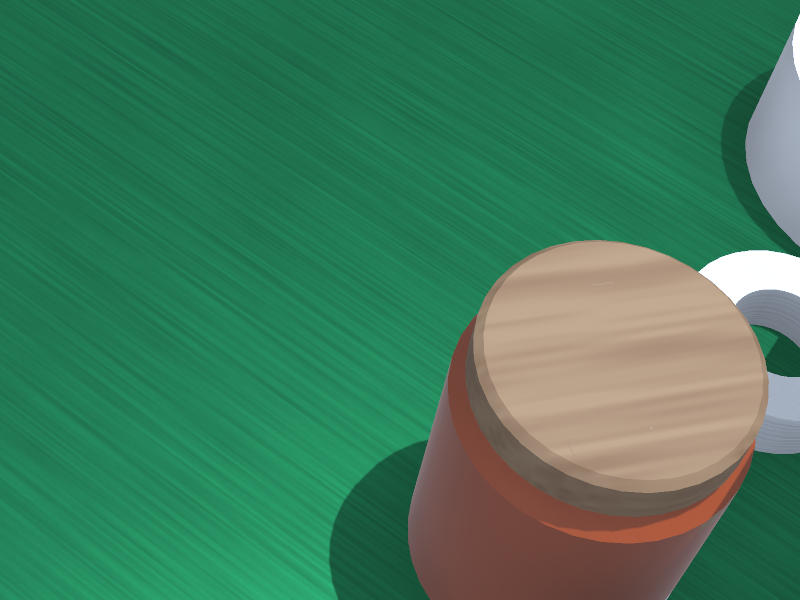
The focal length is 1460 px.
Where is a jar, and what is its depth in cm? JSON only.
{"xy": [587, 430], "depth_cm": 31.6}
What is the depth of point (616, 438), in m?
0.316
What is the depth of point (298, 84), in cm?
49.9
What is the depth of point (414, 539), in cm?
38.9
